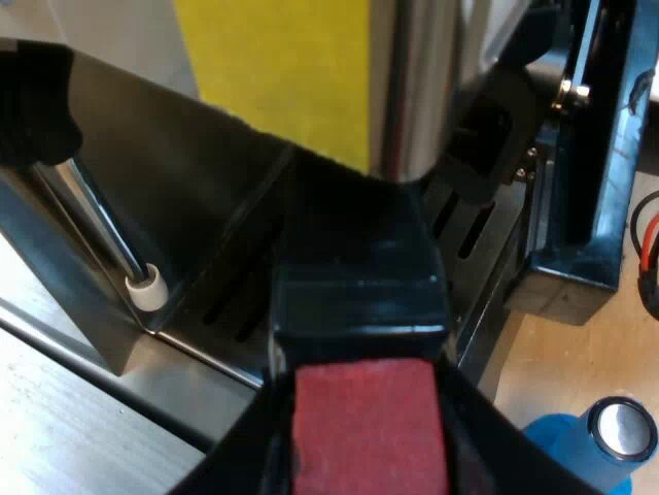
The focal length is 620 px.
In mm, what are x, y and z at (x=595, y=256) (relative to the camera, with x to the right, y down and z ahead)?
(57, -2, 139)

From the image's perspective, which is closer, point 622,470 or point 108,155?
point 108,155

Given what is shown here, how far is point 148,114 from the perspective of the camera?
204mm

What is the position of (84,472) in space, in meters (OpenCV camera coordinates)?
(-0.093, 0.077, 0.231)

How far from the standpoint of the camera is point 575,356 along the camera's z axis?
0.310 metres

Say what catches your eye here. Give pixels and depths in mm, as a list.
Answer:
- steam wand (112,228): 200 mm
- wooden table (556,362): 308 mm
- blue tamper (602,438): 219 mm
- metal holder (412,93): 64 mm

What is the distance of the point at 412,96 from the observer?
0.064 metres

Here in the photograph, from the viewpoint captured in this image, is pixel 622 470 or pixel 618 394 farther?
pixel 618 394

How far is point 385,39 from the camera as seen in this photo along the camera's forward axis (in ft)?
0.192

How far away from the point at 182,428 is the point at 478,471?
0.604 feet

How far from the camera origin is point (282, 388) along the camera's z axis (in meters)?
0.097

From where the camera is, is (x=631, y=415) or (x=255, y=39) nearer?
(x=255, y=39)

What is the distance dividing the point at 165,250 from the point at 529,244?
14.9 centimetres

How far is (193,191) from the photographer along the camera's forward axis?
0.809 feet

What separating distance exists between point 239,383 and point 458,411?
165 mm

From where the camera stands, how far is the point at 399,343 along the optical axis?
3.27 inches

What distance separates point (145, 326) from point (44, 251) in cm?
6.7

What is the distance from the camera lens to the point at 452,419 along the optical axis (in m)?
0.090
